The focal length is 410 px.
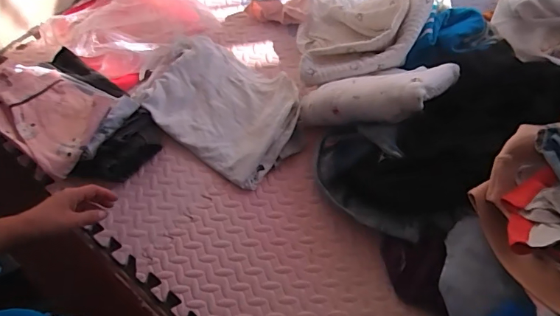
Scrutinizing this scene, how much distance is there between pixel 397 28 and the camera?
2.471 ft

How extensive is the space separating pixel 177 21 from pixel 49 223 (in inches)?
20.57

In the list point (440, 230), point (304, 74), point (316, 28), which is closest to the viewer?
point (440, 230)

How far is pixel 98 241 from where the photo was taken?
701 millimetres

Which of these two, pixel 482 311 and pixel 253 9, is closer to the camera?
pixel 482 311

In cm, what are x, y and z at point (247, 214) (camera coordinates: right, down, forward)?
(-5.7, 10.0, 72.3)

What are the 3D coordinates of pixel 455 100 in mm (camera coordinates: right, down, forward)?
(299, -98, 699)

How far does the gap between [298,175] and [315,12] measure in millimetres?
384

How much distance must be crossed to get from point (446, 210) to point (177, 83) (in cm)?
55.0

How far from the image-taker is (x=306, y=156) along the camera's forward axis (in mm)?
766

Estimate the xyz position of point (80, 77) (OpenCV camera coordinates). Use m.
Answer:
(-0.406, -0.164, 0.833)

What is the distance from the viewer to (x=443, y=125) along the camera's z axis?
2.234ft

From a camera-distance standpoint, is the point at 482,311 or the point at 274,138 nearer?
the point at 482,311

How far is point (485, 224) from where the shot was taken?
23.13 inches

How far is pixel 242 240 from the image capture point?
0.70m

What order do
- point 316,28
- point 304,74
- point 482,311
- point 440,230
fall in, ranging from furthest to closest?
1. point 316,28
2. point 304,74
3. point 440,230
4. point 482,311

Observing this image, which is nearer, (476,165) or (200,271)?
(476,165)

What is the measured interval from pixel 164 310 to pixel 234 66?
0.49 meters

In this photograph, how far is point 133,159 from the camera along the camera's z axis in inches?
28.87

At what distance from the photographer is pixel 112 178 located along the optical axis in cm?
73.7

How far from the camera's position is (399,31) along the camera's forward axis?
0.77 m

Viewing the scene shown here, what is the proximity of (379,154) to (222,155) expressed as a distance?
28.2 cm

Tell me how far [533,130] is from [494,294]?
240 mm
